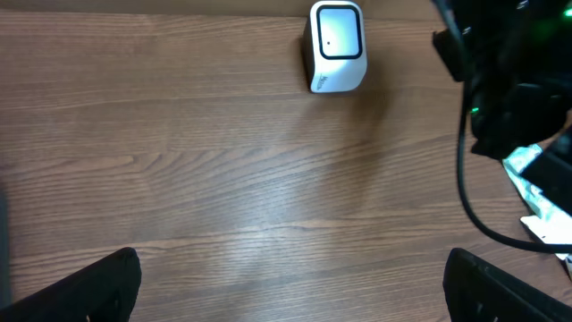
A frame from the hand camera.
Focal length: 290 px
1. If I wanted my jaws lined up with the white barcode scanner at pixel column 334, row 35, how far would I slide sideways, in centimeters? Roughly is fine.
7 to the right
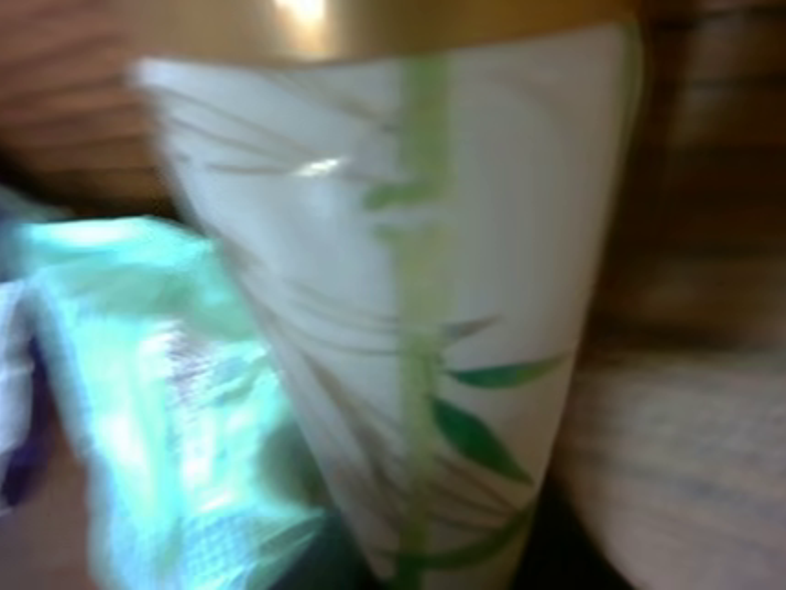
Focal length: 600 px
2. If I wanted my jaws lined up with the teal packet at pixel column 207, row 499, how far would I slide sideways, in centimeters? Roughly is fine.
5 to the left
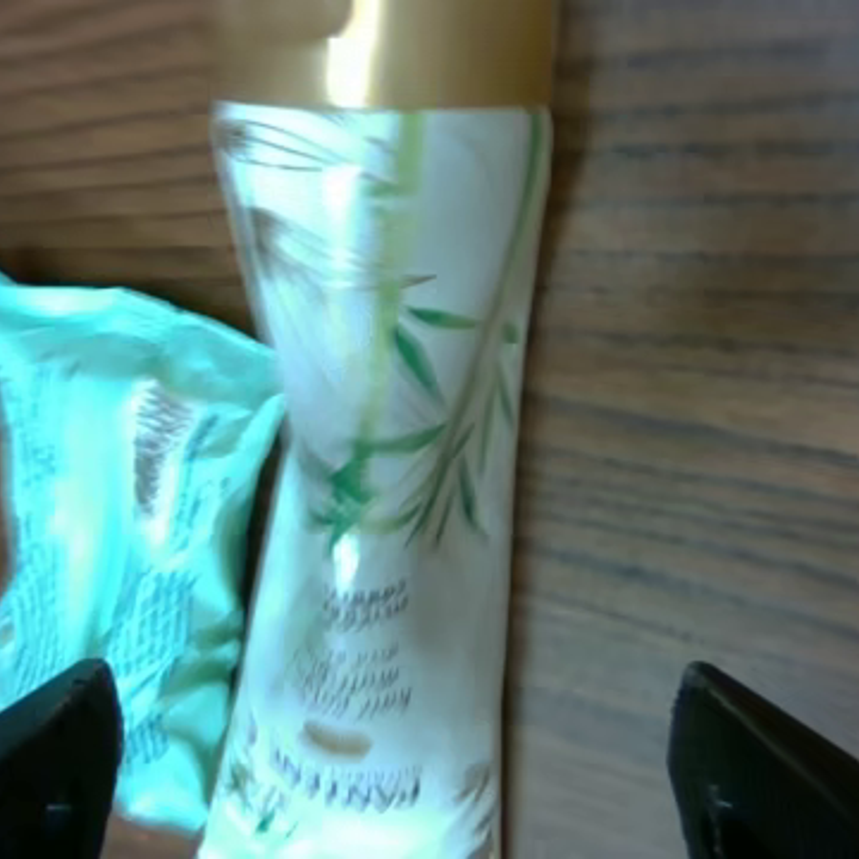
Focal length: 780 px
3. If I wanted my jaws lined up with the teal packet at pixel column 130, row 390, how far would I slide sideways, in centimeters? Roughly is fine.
5 to the left
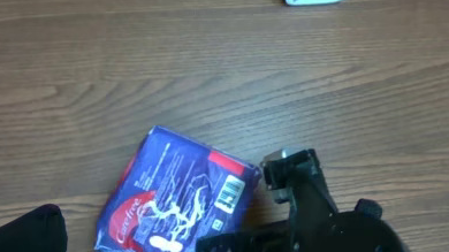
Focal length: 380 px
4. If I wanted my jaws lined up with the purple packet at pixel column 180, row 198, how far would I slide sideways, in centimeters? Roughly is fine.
7 to the left
